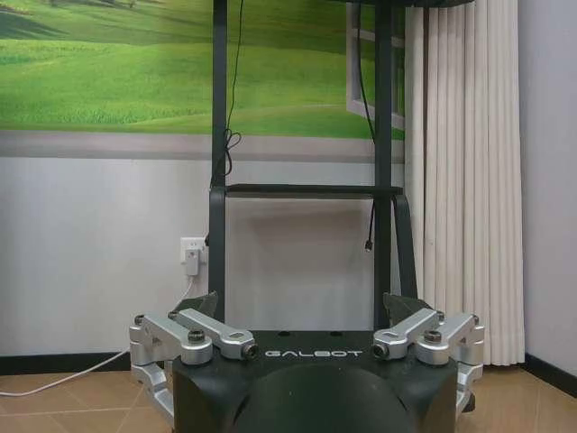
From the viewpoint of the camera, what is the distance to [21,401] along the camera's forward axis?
944mm

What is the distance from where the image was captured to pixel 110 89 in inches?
43.94

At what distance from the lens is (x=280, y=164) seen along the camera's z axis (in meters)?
1.185

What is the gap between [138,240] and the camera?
1.137 metres

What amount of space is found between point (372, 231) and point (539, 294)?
1.817 ft

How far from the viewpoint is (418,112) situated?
1.106 metres

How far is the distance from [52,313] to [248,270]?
0.636 meters

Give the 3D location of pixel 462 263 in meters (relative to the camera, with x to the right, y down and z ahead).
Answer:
(0.566, 0.141, 1.116)

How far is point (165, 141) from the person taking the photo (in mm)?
1140

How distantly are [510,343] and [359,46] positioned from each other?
43.56 inches

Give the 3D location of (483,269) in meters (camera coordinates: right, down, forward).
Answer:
(0.637, 0.159, 1.118)

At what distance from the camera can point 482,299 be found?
111.7 cm

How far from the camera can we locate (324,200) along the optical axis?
3.941 ft

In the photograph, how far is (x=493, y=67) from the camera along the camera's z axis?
1120mm

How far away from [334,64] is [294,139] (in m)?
0.297

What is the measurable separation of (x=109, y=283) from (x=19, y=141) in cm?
52.5

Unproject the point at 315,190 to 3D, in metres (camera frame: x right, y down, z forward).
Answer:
(0.081, -0.074, 0.906)

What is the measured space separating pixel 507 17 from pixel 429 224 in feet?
2.357
